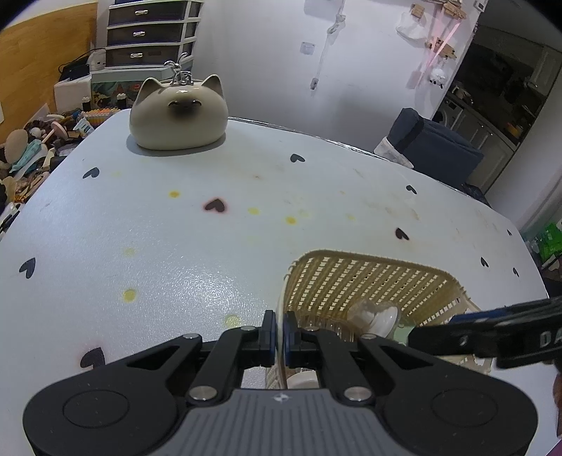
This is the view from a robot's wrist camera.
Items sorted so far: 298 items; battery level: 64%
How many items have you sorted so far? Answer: 298 items
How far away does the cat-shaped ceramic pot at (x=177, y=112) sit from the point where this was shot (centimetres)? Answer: Approximately 33.5 centimetres.
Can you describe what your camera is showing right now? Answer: My black gripper is over a cream plastic basket holding a few items on a white table with small dark hearts, with a cat-shaped container, a dark chair and a cluttered area beyond.
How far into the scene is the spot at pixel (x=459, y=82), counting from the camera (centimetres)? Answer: Approximately 205.5 centimetres.
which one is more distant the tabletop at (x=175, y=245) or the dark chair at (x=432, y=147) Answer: The dark chair.
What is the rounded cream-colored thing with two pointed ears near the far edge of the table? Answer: A cat-shaped container
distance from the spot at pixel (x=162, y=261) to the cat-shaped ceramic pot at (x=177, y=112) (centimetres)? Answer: Approximately 23.8 centimetres.
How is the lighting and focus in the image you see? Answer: The scene is evenly lit and mostly in clear focus.
